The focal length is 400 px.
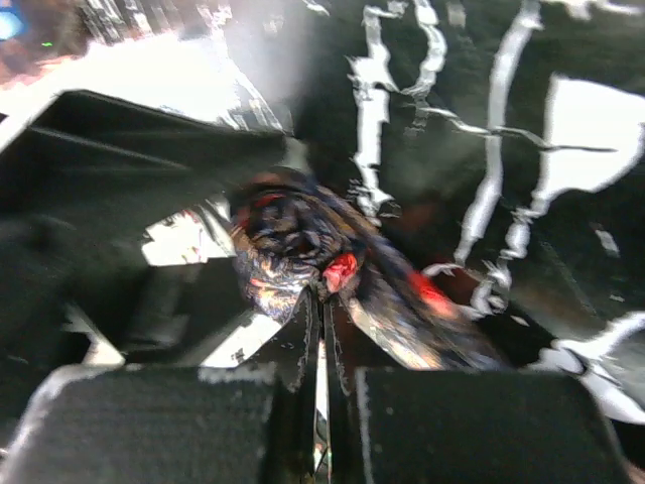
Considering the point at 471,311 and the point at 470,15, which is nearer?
the point at 470,15

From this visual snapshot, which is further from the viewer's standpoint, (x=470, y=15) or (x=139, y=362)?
(x=139, y=362)

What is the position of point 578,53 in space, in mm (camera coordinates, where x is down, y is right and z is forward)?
(-26, 34, 52)

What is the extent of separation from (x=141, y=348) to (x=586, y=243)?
16.4 cm

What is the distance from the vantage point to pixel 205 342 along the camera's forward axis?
0.534ft

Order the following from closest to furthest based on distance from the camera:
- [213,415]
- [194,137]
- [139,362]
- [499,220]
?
1. [213,415]
2. [499,220]
3. [194,137]
4. [139,362]

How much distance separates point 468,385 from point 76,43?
51.5 centimetres

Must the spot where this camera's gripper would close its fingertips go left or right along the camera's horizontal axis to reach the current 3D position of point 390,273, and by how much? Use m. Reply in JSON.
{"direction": "right", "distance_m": 0.023}

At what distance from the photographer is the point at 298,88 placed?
11.9 centimetres

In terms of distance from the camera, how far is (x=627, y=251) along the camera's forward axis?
6.2cm

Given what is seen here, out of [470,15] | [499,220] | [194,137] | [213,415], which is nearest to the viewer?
[213,415]

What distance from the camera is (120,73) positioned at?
0.390 m

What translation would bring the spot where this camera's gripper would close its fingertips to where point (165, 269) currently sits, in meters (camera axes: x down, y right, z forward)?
(-0.008, -0.077, 0.043)

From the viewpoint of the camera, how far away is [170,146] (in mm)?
130

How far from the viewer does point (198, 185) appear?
0.399 ft

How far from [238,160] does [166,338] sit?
0.087m

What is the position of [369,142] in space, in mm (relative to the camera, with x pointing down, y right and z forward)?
(-28, 11, 105)

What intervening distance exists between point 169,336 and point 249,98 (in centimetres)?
10.4

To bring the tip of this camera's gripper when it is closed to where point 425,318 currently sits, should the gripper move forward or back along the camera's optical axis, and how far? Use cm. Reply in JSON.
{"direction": "back", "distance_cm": 2.2}

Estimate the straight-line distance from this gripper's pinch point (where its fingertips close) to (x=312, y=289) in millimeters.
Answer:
13

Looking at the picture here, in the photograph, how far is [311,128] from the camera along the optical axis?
0.127 metres

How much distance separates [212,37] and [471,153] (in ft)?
0.393

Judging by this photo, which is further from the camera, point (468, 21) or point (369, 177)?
point (369, 177)

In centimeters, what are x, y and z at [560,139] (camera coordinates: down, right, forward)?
(-1.7, 3.7, 6.1)

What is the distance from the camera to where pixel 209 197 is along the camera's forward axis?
4.93 inches

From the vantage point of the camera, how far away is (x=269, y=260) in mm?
149

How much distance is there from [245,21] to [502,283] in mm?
107
